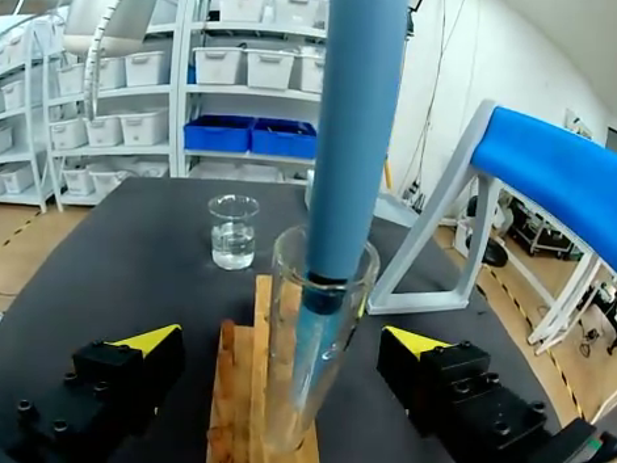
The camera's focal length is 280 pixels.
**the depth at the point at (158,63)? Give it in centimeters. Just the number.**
131.9

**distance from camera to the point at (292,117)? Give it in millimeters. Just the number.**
2133

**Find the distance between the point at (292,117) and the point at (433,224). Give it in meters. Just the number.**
2.096

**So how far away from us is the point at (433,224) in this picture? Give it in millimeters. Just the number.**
271

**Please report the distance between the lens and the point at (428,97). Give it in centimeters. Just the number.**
213.3

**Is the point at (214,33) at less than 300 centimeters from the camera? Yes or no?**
Yes.

